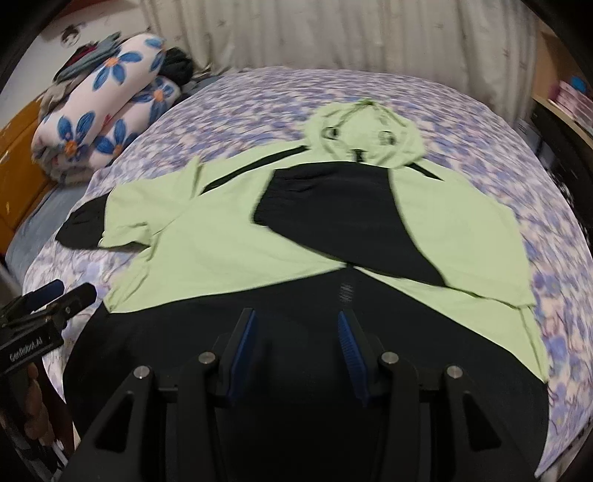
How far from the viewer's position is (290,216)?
283mm

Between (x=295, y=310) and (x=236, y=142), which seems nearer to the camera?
(x=295, y=310)

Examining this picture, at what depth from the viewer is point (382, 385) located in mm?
66

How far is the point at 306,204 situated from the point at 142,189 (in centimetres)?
34.9

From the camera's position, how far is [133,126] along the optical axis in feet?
1.874

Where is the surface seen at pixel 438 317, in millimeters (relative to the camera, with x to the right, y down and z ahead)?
(136, 61, 183)

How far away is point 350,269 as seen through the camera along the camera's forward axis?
0.234 metres

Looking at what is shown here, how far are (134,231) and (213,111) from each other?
0.545 metres

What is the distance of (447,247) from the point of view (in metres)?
0.245

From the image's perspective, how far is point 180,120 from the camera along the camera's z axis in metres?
0.593

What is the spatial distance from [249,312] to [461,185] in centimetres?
40.3

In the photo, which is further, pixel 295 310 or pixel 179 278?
pixel 179 278

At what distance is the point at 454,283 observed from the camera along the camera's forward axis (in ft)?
0.682

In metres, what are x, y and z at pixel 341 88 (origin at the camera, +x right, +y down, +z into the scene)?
(0.147, -0.556, 0.603)

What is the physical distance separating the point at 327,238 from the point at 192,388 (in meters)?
0.219

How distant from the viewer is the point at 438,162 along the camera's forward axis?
0.362m

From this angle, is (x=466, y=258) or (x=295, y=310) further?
(x=466, y=258)

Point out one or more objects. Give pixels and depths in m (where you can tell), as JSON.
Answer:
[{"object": "bed", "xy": [259, 96], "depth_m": 0.614}, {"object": "rolled quilt", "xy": [108, 108]}, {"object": "pale curtain", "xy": [333, 33]}]
